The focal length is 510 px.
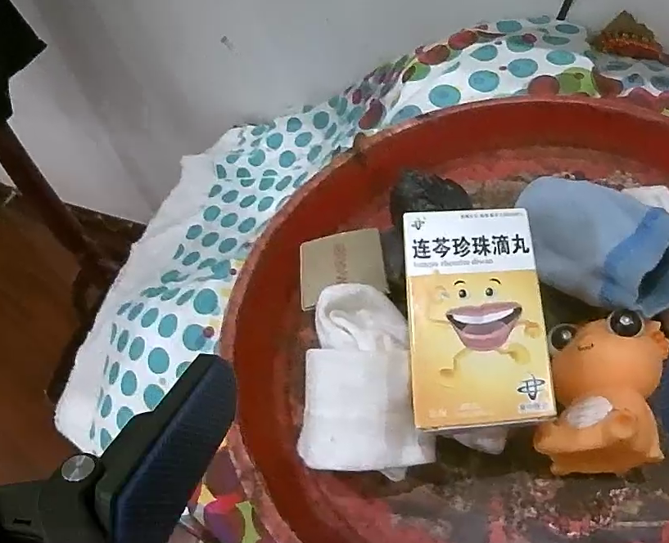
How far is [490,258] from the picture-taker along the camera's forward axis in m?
0.186

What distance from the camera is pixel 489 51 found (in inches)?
14.95

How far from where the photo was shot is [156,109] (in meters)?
0.843

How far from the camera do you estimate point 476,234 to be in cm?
19.0

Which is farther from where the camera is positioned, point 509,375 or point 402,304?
point 402,304

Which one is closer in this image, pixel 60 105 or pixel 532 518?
pixel 532 518

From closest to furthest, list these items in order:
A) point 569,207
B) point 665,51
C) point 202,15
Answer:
point 569,207 < point 665,51 < point 202,15

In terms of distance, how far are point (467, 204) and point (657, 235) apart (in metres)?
0.113

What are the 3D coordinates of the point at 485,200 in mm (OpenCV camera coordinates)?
(98, -46, 314)

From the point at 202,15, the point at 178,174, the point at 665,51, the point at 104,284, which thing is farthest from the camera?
the point at 104,284

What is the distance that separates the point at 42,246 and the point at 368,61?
1.471m

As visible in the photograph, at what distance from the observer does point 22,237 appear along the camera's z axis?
5.384 ft

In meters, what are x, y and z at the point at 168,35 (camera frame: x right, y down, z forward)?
(-0.270, -0.343, 0.682)

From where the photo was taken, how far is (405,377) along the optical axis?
0.203m

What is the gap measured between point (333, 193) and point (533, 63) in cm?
20.3

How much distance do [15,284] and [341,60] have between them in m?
1.475

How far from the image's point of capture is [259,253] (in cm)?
28.7

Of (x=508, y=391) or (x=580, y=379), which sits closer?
(x=508, y=391)

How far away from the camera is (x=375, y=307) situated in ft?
0.728

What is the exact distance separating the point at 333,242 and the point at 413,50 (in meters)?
0.352

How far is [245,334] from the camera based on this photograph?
265 millimetres

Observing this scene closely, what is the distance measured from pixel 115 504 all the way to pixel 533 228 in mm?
230

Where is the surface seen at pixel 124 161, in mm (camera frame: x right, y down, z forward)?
(-481, -228, 1051)
